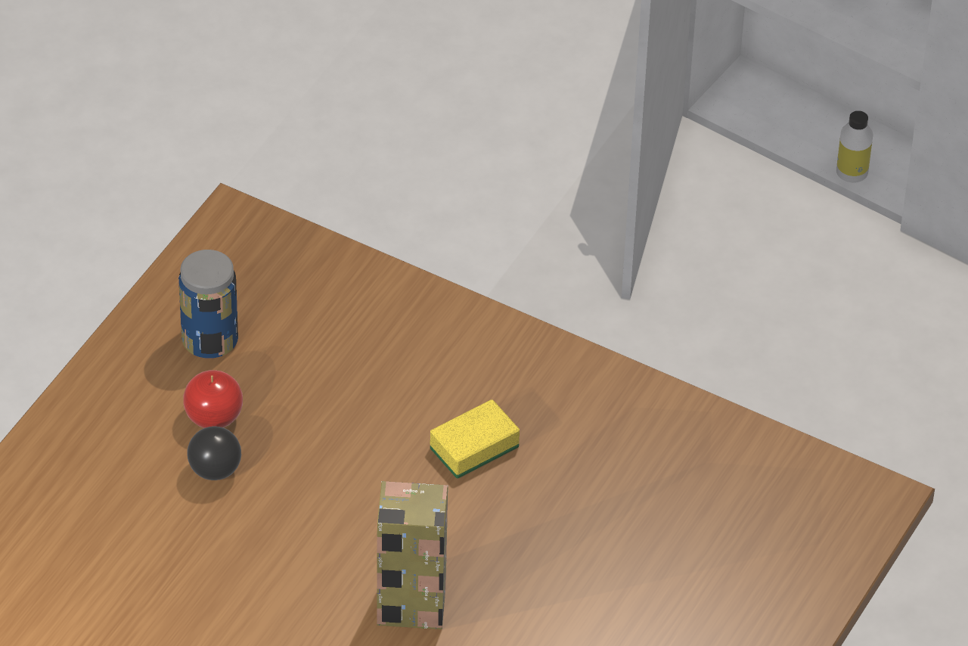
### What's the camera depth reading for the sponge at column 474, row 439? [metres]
5.1

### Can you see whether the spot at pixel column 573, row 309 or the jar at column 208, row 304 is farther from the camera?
spot at pixel column 573, row 309

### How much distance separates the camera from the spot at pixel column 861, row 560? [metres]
5.0

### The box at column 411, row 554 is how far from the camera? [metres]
4.9

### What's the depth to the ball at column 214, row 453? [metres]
5.1

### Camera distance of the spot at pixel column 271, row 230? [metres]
5.4

